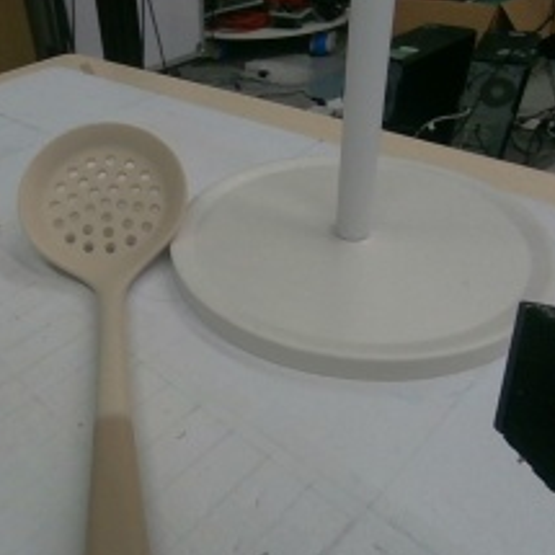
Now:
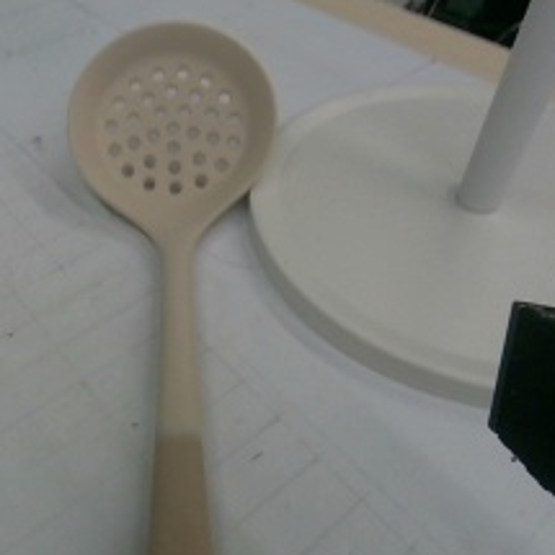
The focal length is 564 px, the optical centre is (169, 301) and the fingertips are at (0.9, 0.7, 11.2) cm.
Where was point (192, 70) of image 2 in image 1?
[117, 158]
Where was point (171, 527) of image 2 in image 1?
[108, 487]
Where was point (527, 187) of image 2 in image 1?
[390, 219]
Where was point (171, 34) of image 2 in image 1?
[99, 132]
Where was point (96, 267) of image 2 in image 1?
[47, 313]
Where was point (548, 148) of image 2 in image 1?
[408, 193]
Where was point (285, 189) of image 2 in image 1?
[200, 241]
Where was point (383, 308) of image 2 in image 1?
[281, 315]
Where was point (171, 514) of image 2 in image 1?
[108, 478]
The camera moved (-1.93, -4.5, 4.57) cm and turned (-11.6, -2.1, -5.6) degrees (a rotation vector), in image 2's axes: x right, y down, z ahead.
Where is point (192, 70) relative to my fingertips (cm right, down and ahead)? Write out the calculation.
In image 1: (117, 158)
Lens distortion: small
With the camera's turn undone = (117, 158) rotated by (11.6, 2.1, 5.6) degrees = (156, 25)
Shift in y = 25 - 70 = -45 px
Pixels from centre = 25 - 301 = -276 px
Depth = (focal length * move down - pixels from centre * move ahead) / shift = (564 * (-4.5) - (-276) * 4.57) / (-45) = (-2538 - (-1261.32)) / (-45) = -1276.68 / (-45) = 28.4 cm
Right of the camera = (x - centre x) * depth / focal length = (192 - 169) * 28.4 / 564 = 1.2 cm
Down from the camera = (y - centre y) * depth / focal length = (70 - 301) * 28.4 / 564 = -11.6 cm
From the fingertips = (right, down, depth) - fingertips = (1.2, -11.6, 28.4) - (0.9, 0.7, 11.2) = (0.3, -12.3, 17.2) cm
Between the fingers? no
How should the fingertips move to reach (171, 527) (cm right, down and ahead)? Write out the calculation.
In image 1: (108, 487)
Lens distortion: small
With the camera's turn undone = (108, 487) rotated by (11.6, 2.1, 5.6) degrees = (119, 361)
Shift in y = 361 - 527 = -166 px
Pixels from centre = 361 - 301 = 60 px
Depth = (focal length * move down - pixels from centre * move ahead) / shift = (564 * (-4.5) - 60 * 4.57) / (-166) = (-2538 - 274.2) / (-166) = -2812.2 / (-166) = 16.9 cm
Right of the camera = (x - centre x) * depth / focal length = (171 - 169) * 16.9 / 564 = 0.1 cm
Down from the camera = (y - centre y) * depth / focal length = (527 - 301) * 16.9 / 564 = 6.8 cm
From the fingertips = (right, down, depth) - fingertips = (0.1, 6.8, 16.9) - (0.9, 0.7, 11.2) = (-0.8, 6.1, 5.7) cm
Between the fingers? no
